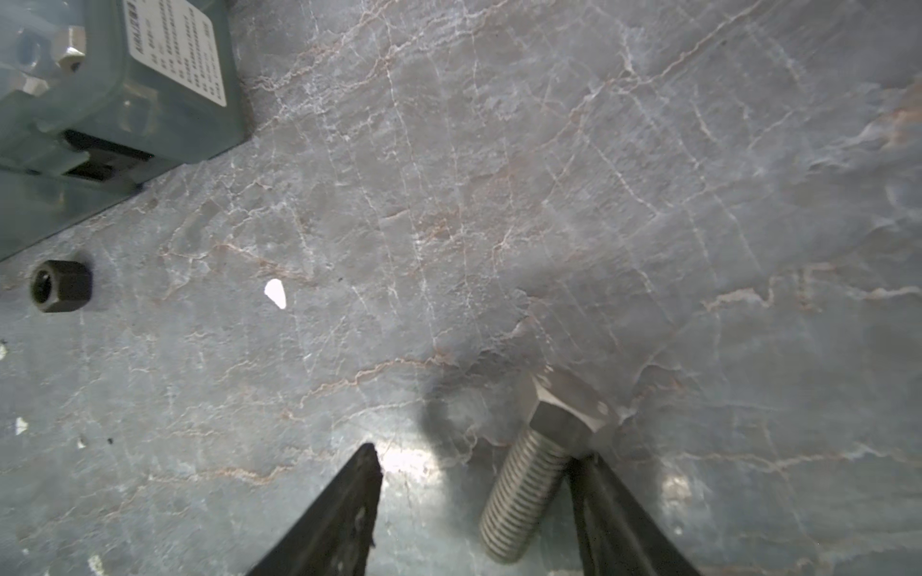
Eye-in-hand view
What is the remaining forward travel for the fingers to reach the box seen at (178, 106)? 5.8 centimeters
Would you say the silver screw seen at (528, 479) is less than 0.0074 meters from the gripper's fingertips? no
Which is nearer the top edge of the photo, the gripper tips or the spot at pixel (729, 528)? the gripper tips
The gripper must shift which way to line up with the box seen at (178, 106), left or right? left
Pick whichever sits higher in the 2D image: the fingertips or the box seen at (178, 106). the box seen at (178, 106)
